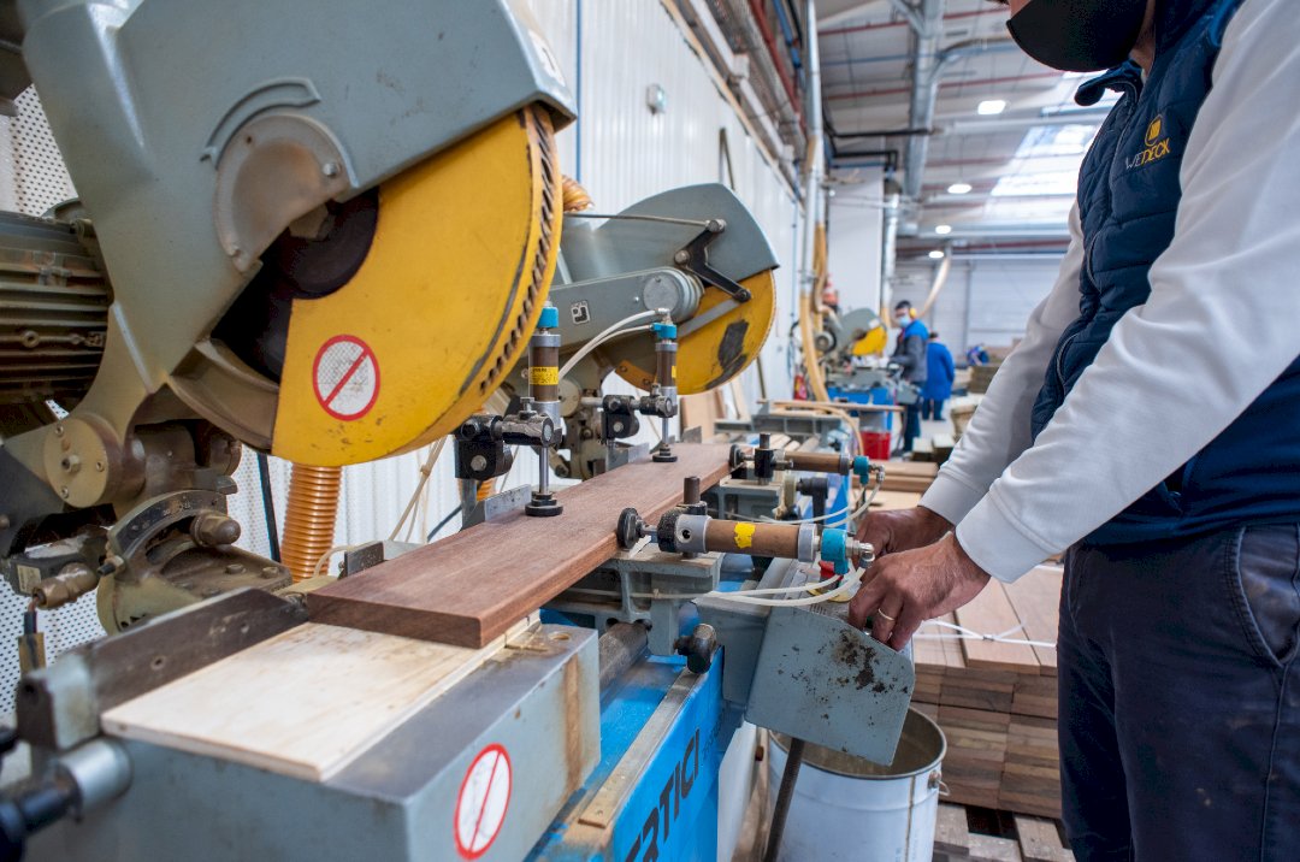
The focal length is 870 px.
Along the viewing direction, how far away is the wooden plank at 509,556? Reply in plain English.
Roughly 1.29 meters.

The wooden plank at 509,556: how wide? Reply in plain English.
Probably around 0.14 meters.

